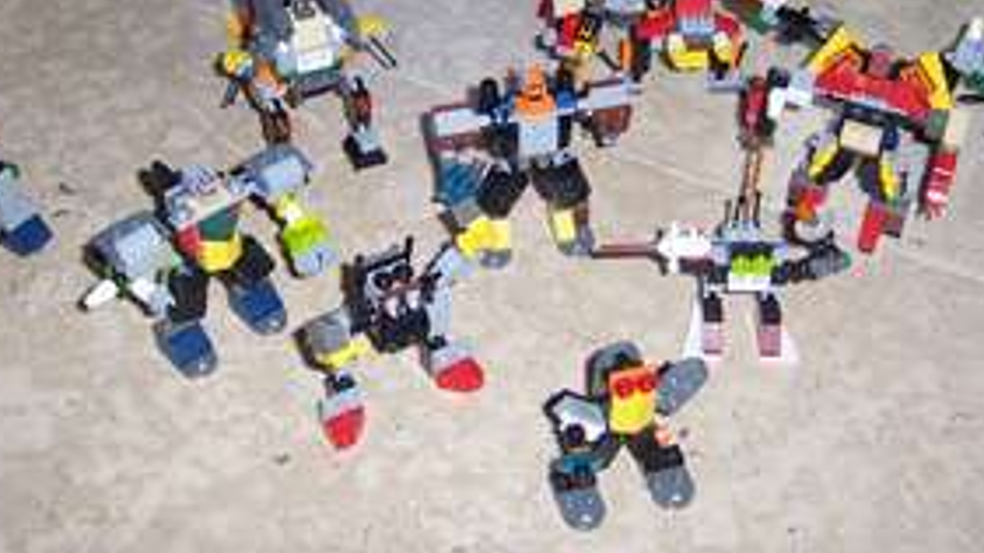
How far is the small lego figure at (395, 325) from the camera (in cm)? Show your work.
Opposite edges: (292, 334), (456, 271)
True size ≈ 6.5 cm
Size in the image = √((456 − 292)² + (334 − 271)²) = 176 px
Focal length ≈ 1450 px
Depth = focal length × true size / size in the image = 1450 × 6.5 / 176 = 53.6 cm
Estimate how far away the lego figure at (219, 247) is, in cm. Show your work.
Opposite edges: (85, 252), (329, 252)
True size ≈ 9.5 cm
Size in the image = 329 − 85 = 244 px
Depth = focal length × true size / size in the image = 1450 × 9.5 / 244 = 56.5 cm
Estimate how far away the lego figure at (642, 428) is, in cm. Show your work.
Opposite edges: (599, 347), (598, 527)
True size ≈ 6.3 cm
Size in the image = √((599 − 598)² + (527 − 347)²) = 180 px
Depth = focal length × true size / size in the image = 1450 × 6.3 / 180 = 50.8 cm
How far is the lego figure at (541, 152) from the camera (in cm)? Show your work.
Opposite edges: (421, 124), (631, 124)
True size ≈ 8.5 cm
Size in the image = 631 − 421 = 210 px
Depth = focal length × true size / size in the image = 1450 × 8.5 / 210 = 58.7 cm
